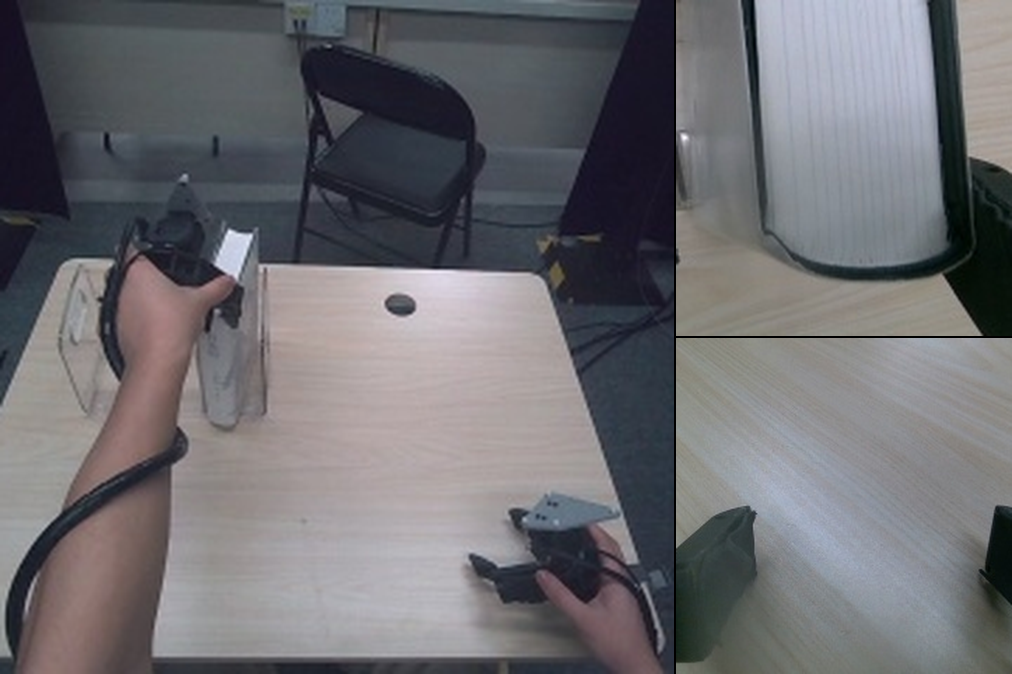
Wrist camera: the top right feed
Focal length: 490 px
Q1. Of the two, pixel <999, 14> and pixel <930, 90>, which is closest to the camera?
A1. pixel <930, 90>

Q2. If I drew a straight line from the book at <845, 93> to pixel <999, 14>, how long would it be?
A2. 29.4 centimetres

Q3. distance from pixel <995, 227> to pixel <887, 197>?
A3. 2.1 centimetres

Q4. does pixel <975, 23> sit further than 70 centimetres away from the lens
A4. no

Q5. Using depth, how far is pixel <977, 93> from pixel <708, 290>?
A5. 21.9 centimetres

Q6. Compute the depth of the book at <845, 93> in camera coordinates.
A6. 10.0 centimetres

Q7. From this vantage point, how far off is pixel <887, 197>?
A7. 10.0 centimetres

